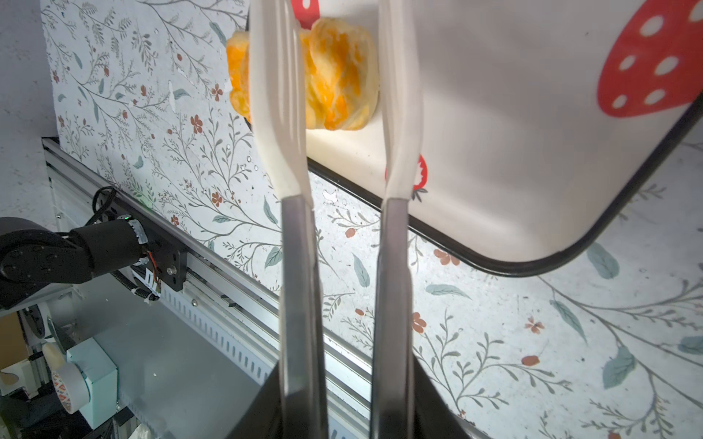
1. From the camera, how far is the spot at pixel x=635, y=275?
5.4 in
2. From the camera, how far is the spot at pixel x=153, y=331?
16.4 in
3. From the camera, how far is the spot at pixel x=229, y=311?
12.2 in
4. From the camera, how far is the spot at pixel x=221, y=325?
12.5 in
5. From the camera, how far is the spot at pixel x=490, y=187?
6.1 in
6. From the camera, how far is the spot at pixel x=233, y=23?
8.6 in
